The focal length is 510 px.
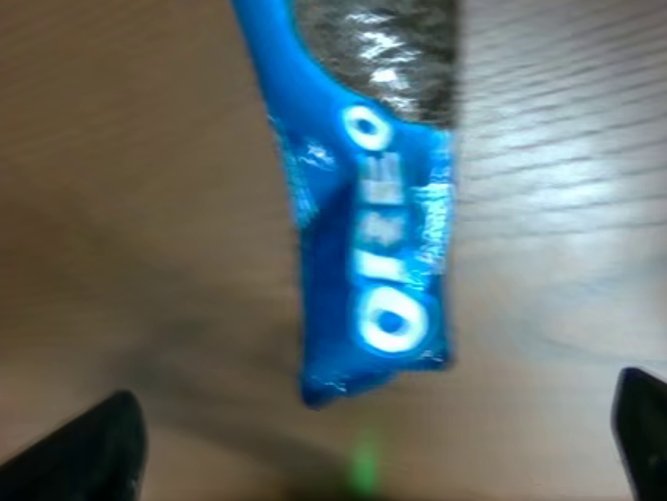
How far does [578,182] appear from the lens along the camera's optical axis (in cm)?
14.9

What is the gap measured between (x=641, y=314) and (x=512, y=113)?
0.090 m

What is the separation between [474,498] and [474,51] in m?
0.240

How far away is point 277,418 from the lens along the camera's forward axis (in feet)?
0.900

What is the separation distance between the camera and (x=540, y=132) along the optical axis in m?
0.142

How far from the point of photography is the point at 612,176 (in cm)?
14.4

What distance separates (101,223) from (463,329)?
0.503ft

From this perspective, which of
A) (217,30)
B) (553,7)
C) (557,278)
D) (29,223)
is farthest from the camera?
(29,223)

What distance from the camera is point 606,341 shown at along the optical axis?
0.602ft

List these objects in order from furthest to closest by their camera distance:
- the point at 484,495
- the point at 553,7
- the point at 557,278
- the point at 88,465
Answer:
1. the point at 484,495
2. the point at 557,278
3. the point at 553,7
4. the point at 88,465

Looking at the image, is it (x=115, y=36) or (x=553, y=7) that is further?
(x=115, y=36)

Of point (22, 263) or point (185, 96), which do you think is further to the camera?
point (22, 263)

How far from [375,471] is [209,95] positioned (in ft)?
0.719

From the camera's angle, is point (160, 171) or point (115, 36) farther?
point (160, 171)

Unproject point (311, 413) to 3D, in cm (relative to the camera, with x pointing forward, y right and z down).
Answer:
(26.3, -1.1, 8.3)

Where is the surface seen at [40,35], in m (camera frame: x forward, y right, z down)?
(0.167, -0.094, -0.069)

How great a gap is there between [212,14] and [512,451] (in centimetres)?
22.5

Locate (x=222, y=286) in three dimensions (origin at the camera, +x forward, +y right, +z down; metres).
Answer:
(0.219, -0.047, 0.015)

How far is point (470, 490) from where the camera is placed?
10.73 inches

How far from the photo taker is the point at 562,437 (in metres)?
0.225

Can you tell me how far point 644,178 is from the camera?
5.58 inches

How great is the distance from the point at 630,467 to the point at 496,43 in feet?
0.340

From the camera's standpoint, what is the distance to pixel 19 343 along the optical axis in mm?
292
